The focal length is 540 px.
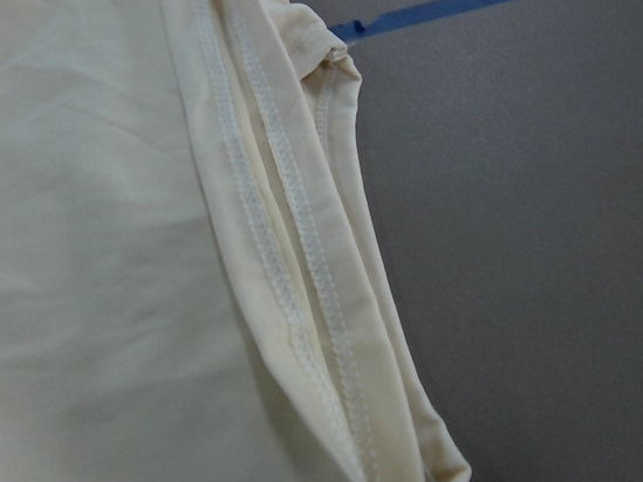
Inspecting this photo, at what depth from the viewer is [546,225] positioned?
7.48 inches

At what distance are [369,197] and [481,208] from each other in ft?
0.136

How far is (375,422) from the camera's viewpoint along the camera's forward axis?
171mm

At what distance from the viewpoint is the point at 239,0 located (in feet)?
0.774

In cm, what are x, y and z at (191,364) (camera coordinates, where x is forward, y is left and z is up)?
(18.6, 4.4, -4.2)

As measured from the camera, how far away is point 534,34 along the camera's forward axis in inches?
8.65

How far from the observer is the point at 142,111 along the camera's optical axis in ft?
0.738

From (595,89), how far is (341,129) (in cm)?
10.0

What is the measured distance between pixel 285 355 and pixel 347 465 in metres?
0.038

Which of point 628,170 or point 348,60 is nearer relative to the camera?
point 628,170

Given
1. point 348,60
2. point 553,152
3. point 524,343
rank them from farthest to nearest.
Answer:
point 348,60 > point 553,152 > point 524,343

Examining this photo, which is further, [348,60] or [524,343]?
[348,60]

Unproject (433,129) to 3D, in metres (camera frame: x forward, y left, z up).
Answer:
(0.211, -0.044, 0.044)

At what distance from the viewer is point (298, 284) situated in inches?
7.46

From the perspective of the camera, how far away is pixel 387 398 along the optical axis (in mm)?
173

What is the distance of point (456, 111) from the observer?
21.2 centimetres

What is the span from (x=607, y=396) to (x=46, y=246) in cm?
20.3

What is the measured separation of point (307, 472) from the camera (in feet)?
0.556

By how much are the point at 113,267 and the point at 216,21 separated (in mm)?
116

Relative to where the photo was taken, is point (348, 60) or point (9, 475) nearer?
point (9, 475)

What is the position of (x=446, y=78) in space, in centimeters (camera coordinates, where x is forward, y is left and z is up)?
(21.8, -5.1, 6.6)

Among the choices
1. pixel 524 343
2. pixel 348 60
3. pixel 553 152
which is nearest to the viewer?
pixel 524 343

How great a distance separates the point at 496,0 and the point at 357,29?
0.061 metres
